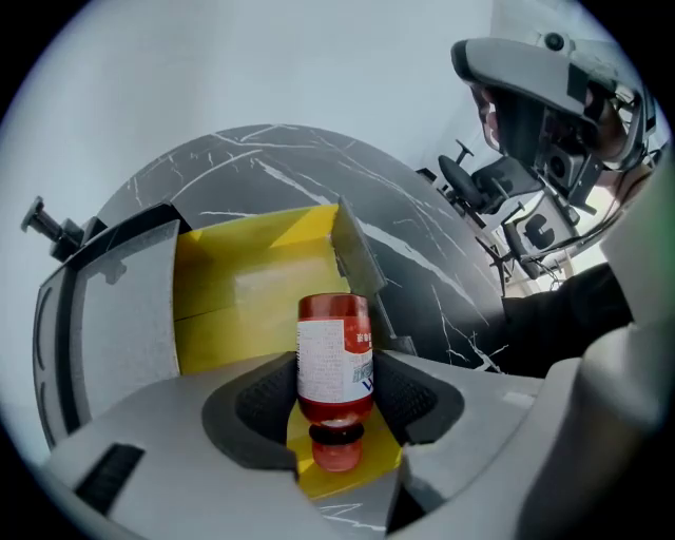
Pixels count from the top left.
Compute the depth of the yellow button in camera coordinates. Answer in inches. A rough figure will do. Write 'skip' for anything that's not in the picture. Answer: skip
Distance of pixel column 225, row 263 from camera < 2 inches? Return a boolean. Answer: False
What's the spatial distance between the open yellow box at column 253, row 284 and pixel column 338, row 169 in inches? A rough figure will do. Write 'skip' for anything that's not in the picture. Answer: 8
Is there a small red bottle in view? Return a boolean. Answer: True
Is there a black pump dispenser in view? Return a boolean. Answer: False
